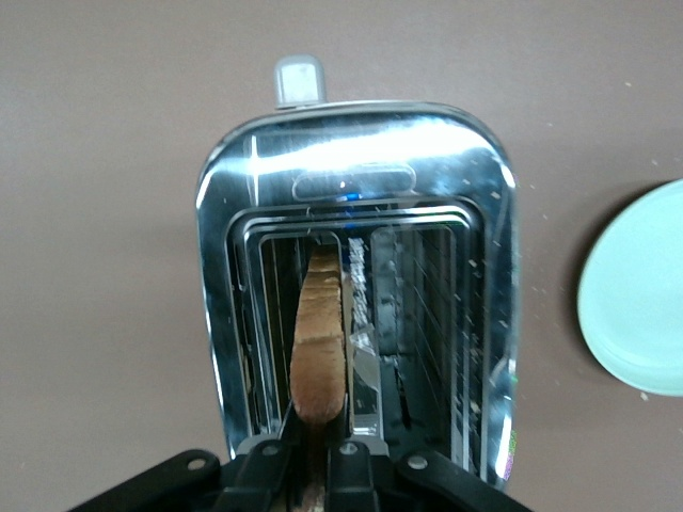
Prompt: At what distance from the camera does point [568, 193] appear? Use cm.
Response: 35.7 cm.

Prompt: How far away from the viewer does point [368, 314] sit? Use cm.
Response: 19.7 cm.

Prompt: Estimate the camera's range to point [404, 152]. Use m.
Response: 0.175 m.

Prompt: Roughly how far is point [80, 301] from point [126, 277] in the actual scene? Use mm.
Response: 53 mm.

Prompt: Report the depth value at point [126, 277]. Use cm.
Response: 38.3 cm.

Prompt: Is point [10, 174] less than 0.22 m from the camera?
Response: No.

